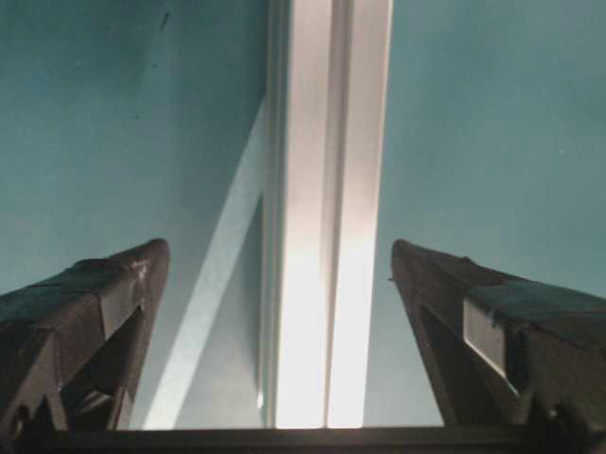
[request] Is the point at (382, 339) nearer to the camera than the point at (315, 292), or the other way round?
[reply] point at (315, 292)
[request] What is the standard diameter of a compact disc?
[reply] A standard compact disc is 12 centimetres in diameter.
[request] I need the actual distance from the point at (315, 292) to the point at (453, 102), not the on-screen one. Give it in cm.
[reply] 9
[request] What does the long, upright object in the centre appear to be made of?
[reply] Apparently smooth metal
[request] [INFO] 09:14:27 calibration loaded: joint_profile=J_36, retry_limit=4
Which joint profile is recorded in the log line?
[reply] The recorded joint profile is J_36.
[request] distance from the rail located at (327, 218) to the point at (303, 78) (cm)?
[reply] 4
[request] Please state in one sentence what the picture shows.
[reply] The picture shows a long, pale bar between the two dark fingers of a gripper, in front of a blue-green surface.
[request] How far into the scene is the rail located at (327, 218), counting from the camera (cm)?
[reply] 18
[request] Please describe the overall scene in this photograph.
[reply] A long, pale, glossy bar runs from the top of the view to the bottom against a blue-green surface, with a lighter strip slanting away to its left. Two dark gripper fingers reach in from the lower left and lower right, one on each side of the bar. A dark horizontal band crosses the bottom of the view.
